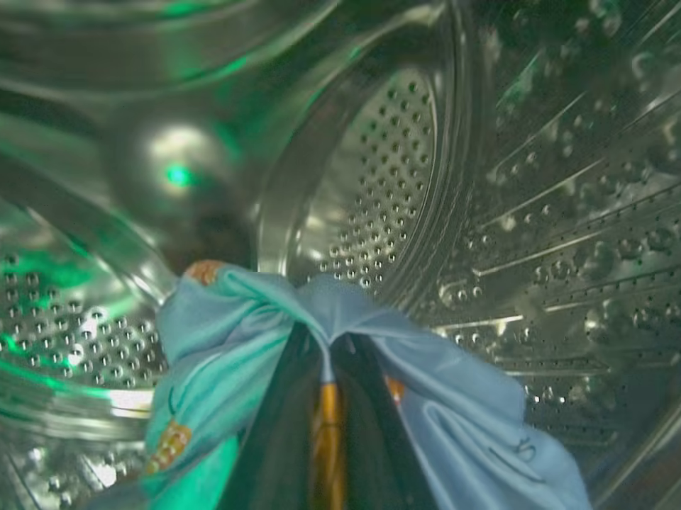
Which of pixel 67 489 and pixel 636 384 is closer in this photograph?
pixel 636 384

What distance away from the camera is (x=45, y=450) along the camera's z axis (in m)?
0.273

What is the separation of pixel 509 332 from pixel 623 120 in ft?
0.544

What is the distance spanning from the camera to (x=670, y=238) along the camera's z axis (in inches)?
7.44

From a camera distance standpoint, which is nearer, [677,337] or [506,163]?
[677,337]

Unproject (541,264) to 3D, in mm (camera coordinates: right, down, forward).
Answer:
(149, 7, 258)

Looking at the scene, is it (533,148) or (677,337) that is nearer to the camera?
(677,337)

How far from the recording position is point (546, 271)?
0.837 ft

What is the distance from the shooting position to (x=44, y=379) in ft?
0.969

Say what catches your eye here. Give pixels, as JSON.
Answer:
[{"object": "blue garment", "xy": [450, 397]}]

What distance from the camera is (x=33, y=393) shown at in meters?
0.290

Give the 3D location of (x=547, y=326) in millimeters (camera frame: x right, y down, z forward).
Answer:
(150, 52, 254)

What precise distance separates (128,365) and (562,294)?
36.9cm

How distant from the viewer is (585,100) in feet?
0.723

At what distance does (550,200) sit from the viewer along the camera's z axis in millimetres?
248

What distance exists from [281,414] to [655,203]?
238mm

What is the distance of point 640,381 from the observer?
19.3 centimetres

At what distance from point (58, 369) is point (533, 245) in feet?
1.346
